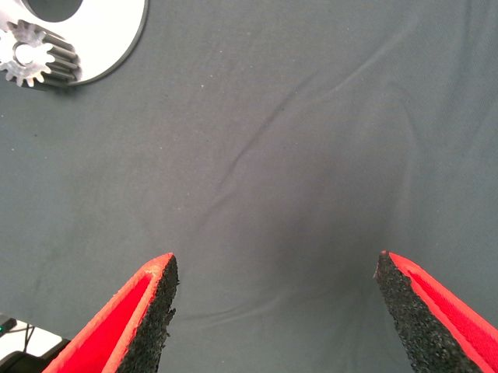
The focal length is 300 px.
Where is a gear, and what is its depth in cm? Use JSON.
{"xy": [33, 54], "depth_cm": 19.4}
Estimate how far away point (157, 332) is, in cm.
7.8
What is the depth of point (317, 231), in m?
0.246
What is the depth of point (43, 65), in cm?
19.5
